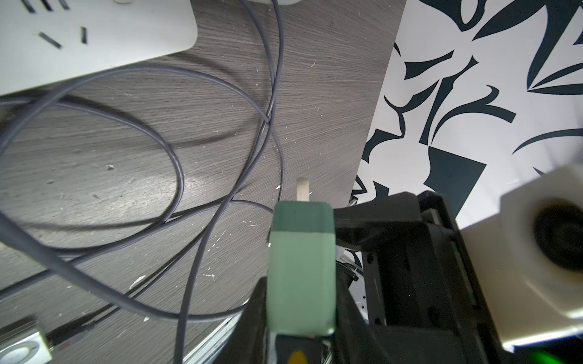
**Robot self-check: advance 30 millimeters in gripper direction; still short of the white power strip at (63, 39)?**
Yes

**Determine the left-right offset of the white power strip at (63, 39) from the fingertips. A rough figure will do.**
5 inches left

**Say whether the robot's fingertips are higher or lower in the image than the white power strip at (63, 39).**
Lower

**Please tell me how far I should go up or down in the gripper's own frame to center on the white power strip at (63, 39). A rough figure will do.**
4 inches up

